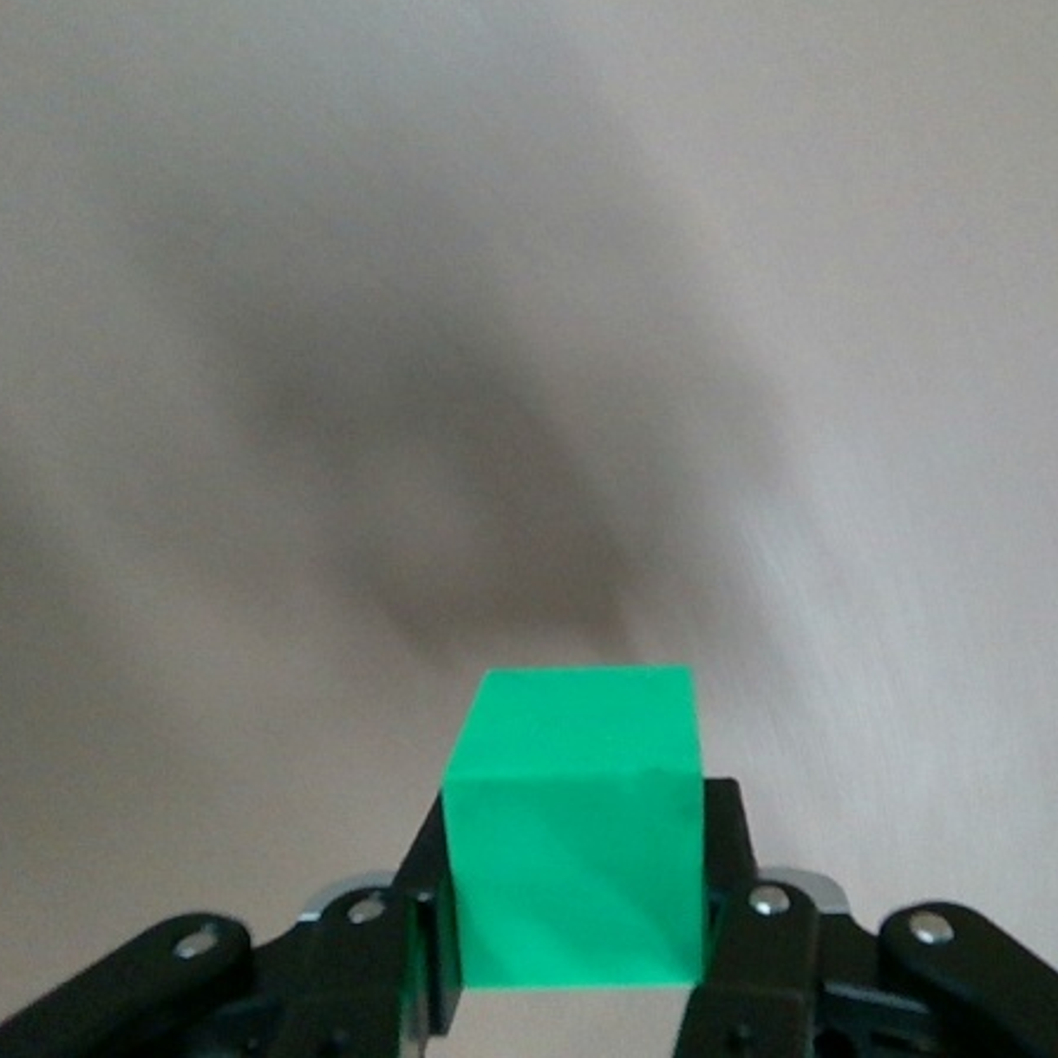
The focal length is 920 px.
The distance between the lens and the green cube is 127 millimetres.
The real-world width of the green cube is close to 36 millimetres.
